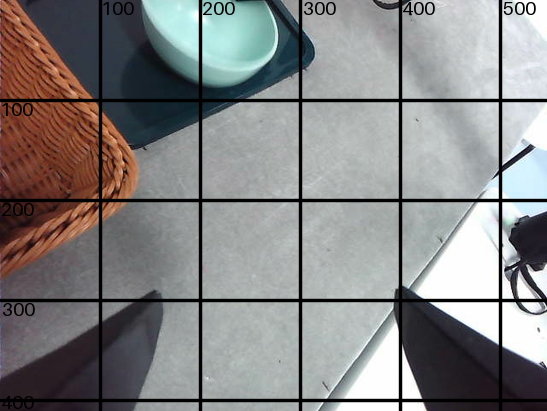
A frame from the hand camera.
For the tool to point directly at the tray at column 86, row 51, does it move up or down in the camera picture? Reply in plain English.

Nudge it up.

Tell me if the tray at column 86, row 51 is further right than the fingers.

no

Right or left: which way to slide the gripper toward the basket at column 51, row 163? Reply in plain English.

My answer: left.

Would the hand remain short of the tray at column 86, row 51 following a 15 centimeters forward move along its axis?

yes

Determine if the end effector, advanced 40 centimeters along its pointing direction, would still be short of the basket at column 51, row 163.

no

